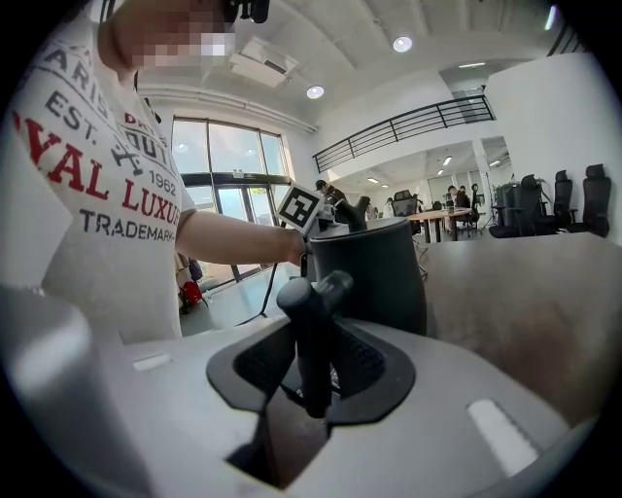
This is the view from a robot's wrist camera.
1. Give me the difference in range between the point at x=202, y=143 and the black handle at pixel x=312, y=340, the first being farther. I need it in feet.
7.9 ft
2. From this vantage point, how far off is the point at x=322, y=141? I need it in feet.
14.7 ft
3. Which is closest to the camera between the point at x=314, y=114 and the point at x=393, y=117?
the point at x=393, y=117
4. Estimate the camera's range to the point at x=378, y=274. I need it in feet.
0.3 ft
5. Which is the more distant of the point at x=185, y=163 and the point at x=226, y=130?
the point at x=226, y=130
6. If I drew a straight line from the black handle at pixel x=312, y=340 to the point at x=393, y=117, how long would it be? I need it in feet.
16.5 ft
